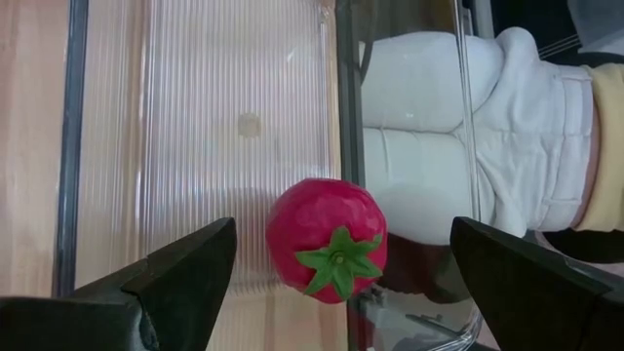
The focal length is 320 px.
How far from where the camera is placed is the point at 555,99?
1.660ft

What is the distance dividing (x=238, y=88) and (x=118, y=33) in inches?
2.69

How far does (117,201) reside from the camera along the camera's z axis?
16.1 centimetres

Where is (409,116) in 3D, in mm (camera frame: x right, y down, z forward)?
(171, -112, 568)

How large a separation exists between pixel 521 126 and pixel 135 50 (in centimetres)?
57.9

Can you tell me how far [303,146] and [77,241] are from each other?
137 mm

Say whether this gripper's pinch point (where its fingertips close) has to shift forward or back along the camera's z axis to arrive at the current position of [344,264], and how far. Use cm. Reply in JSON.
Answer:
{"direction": "forward", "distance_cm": 3.6}

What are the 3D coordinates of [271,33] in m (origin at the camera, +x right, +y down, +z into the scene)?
(-0.029, -0.098, 0.214)

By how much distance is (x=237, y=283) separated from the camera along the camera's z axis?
0.186 metres

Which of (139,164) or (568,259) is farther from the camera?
(139,164)

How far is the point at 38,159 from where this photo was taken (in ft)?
0.480

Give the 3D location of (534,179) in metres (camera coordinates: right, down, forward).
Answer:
(0.383, 0.003, 0.546)

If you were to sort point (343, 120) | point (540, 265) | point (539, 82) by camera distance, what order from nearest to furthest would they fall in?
1. point (540, 265)
2. point (343, 120)
3. point (539, 82)

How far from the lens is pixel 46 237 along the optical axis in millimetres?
145

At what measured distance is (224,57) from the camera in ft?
0.642

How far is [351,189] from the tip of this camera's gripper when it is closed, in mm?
49

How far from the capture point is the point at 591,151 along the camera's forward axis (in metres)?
0.486

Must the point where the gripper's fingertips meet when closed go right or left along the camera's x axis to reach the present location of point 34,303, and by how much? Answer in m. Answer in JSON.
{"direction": "left", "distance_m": 0.045}

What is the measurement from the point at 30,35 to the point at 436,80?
54.7 cm

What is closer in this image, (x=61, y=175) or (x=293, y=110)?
(x=61, y=175)

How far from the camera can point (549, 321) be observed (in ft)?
0.222

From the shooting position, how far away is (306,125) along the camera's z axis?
0.724 ft

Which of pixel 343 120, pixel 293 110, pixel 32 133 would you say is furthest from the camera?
pixel 343 120

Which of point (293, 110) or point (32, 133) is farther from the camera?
point (293, 110)

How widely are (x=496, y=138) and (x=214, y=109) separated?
539mm

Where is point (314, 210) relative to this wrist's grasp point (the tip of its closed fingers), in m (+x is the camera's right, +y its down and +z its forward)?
(-0.010, -0.005, 0.034)

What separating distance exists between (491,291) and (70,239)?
0.581 feet
